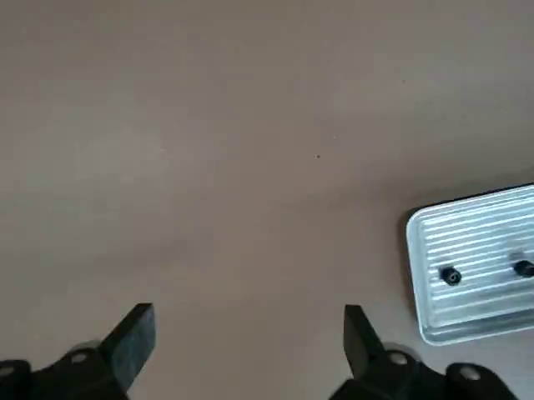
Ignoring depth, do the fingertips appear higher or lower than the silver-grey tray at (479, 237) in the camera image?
Lower.
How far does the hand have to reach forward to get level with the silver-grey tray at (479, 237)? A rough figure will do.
27 centimetres.
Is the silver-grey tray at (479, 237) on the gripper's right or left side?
Right.
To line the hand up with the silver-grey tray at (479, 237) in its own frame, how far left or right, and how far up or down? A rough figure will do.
28 centimetres to the right and 3 centimetres down.
